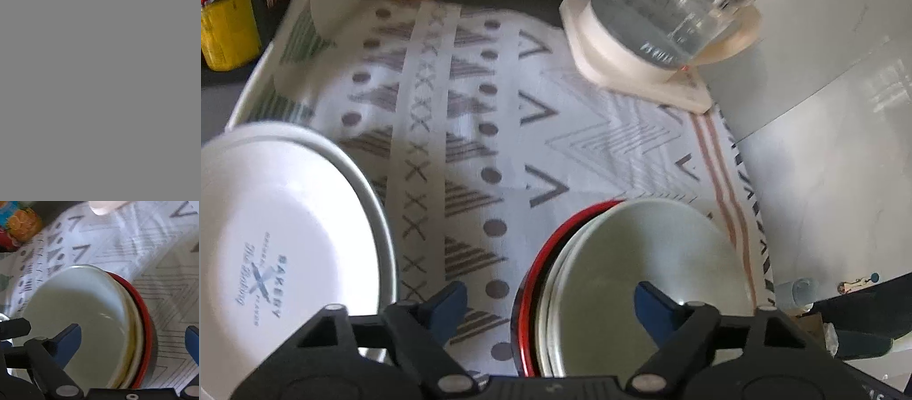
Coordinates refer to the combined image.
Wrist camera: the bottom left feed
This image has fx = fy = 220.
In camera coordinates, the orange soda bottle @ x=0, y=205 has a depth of 41.7 cm.
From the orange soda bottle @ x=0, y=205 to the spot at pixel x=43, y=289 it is 32.2 cm.
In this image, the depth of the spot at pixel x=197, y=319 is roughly 23.1 cm.
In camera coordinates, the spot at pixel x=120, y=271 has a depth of 31.9 cm.
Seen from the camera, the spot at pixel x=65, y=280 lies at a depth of 21.0 cm.
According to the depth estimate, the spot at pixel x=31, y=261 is 47.2 cm from the camera.
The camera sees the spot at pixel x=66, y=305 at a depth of 22.2 cm.
